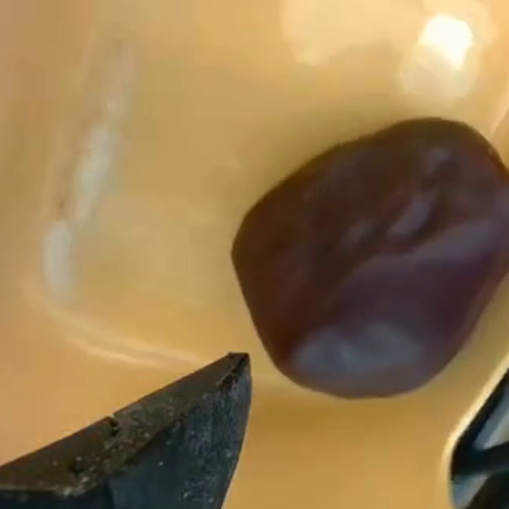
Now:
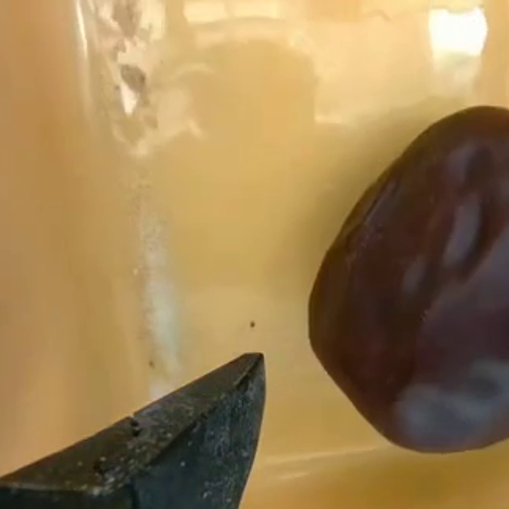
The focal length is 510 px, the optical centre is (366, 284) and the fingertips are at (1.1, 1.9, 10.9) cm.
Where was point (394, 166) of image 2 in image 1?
[375, 136]
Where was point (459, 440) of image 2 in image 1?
[328, 378]
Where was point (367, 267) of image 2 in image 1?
[318, 210]
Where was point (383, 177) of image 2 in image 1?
[361, 140]
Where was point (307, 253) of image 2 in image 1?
[262, 172]
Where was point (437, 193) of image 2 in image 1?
[404, 176]
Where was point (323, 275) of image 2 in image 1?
[270, 200]
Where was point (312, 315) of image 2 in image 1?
[244, 227]
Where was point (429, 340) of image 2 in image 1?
[350, 290]
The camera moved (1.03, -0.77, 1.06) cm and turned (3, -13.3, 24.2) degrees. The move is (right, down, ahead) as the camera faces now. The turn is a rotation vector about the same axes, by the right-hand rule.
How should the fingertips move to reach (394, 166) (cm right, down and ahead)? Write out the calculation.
Match in image 1: (375, 136)
Lens distortion: small
Without the rotation = (375, 136) rotated by (-3, 13.3, -24.2) degrees = (434, 146)
Parallax in x = 434 − 394 = 40 px
Pixels from centre = 434 − 366 = 68 px
Depth = (focal length × move right − pixels from centre × move ahead) ÷ parallax = (510 × 1.03 − 68 × 1.06) ÷ 40 = (525.3 − 72.08) ÷ 40 = 453.22 ÷ 40 = 11.3 cm
Right of the camera = (x − centre x) × depth ÷ focal length = (394 − 366) × 11.3 ÷ 510 = 0.6 cm
Down from the camera = (y − centre y) × depth ÷ focal length = (166 − 284) × 11.3 ÷ 510 = -2.6 cm
Offset = (right, down, depth) − fingertips = (0.6, -2.6, 11.3) − (1.1, 1.9, 10.9) = (-0.5, -4.5, 0.4) cm
Between the fingers? no
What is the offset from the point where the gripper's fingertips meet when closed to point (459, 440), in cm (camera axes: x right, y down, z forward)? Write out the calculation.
Match in image 1: (328, 378)
Lens distortion: small
Without the rotation = (328, 378) rotated by (-3, 13.3, -24.2) degrees = (493, 390)
Parallax in y = 390 − 440 = -50 px
Pixels from centre = 390 − 284 = 106 px
Depth = (focal length × move down − pixels from centre × move ahead) ÷ parallax = (510 × (-0.77) − 106 × 1.06) ÷ (-50) = (-392.7 − 112.36) ÷ (-50) = -505.06 ÷ (-50) = 10.1 cm
Right of the camera = (x − centre x) × depth ÷ focal length = (459 − 366) × 10.1 ÷ 510 = 1.8 cm
Down from the camera = (y − centre y) × depth ÷ focal length = (440 − 284) × 10.1 ÷ 510 = 3.1 cm
Offset = (right, down, depth) − fingertips = (1.8, 3.1, 10.1) − (1.1, 1.9, 10.9) = (0.7, 1.2, -0.8) cm
Between the fingers? yes
